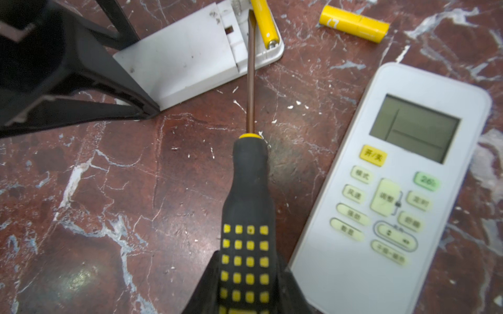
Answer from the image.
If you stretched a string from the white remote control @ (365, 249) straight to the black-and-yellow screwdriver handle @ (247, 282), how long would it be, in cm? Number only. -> 6.5
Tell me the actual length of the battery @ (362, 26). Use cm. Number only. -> 4.2
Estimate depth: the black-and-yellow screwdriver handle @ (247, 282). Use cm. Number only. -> 6.4
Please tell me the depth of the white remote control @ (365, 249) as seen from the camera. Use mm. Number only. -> 89
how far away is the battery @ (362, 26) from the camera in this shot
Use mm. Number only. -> 116
